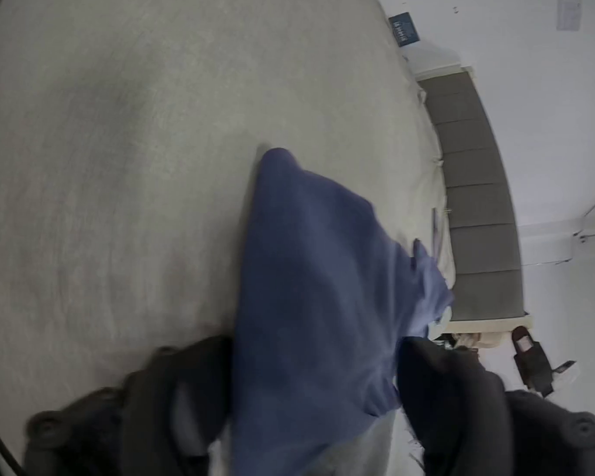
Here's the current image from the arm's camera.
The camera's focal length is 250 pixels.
**How much extra distance from the camera does the spot at column 370, row 38 have compared with the spot at column 369, row 156?
1. 8.8 centimeters 2. 2.9 centimeters 3. 5.1 centimeters 4. 1.7 centimeters**
1.

**What distance is the spot at column 118, row 153 from the camera at?
1. 6.7 centimeters 2. 14.4 centimeters**
1.

**am i right that the spot at column 124, row 360 is further from camera than the spot at column 479, row 122
1. Yes 2. No**
2.

**The spot at column 428, row 75 or the spot at column 259, row 173: which one is nearer the camera?
1. the spot at column 428, row 75 2. the spot at column 259, row 173**
2.

